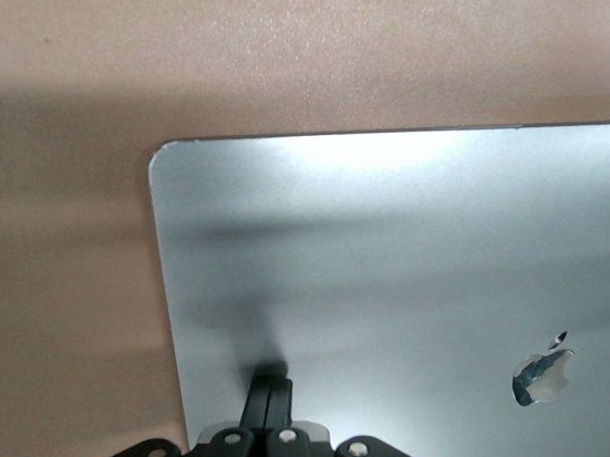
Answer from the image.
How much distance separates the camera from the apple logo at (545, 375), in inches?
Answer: 7.9 inches.
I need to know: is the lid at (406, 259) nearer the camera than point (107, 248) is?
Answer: No.
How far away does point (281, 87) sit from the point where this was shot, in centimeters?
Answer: 13.3 centimeters.
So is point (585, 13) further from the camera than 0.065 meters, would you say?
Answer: Yes.
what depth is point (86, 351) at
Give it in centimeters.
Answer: 14.6 centimeters.
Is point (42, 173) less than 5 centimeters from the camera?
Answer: No.
